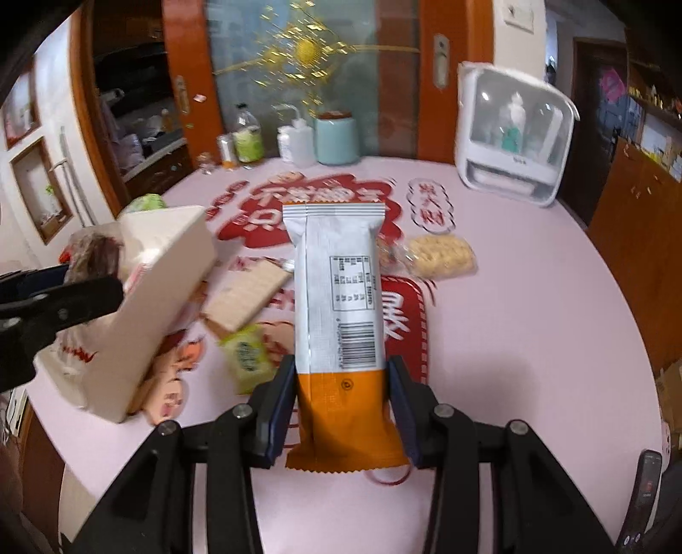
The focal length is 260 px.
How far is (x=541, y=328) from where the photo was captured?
0.837ft

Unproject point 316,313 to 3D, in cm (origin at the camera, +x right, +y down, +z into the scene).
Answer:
(-1.1, 0.8, 10.6)

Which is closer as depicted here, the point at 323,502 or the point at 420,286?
the point at 323,502

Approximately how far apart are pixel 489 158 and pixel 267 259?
47.3cm

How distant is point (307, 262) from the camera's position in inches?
4.43

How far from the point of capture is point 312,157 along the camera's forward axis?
605 mm

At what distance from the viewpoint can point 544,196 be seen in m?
0.440

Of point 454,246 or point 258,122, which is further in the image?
point 258,122

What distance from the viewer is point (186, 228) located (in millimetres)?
284

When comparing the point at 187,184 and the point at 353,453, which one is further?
the point at 187,184

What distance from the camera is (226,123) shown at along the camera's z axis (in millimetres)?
642

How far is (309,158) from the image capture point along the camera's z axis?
60.3cm

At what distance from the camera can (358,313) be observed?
0.107 meters

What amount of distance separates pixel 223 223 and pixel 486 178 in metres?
0.555

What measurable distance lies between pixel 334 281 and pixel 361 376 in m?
0.041

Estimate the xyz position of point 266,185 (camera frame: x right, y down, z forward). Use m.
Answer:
(-0.175, -0.249, 0.549)

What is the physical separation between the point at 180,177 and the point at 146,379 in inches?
67.07
